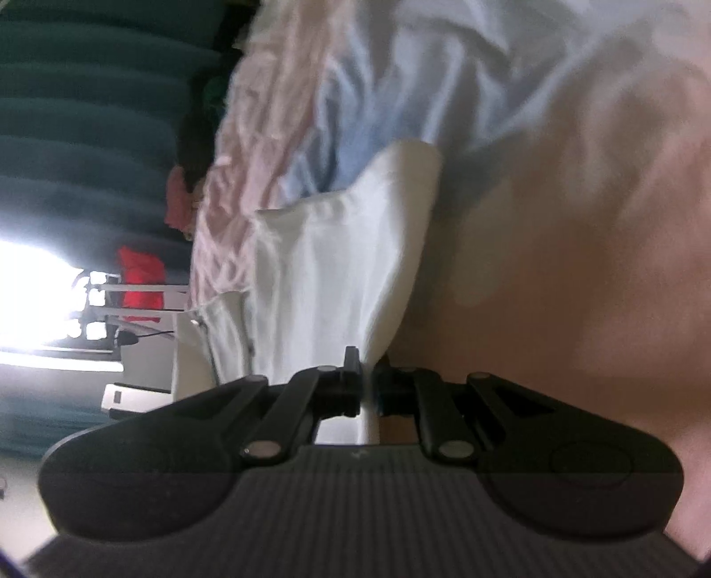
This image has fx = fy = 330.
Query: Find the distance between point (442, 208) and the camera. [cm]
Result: Looks like 17.6 cm.
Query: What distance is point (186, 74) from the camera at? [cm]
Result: I'd estimate 111.9 cm.
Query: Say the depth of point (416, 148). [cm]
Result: Looks like 14.6 cm.
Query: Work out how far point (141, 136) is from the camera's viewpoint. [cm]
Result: Close to 112.7 cm.
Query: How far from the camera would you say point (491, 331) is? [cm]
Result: The camera is 15.1 cm from point (491, 331).
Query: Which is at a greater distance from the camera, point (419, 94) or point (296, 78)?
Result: Probably point (296, 78).
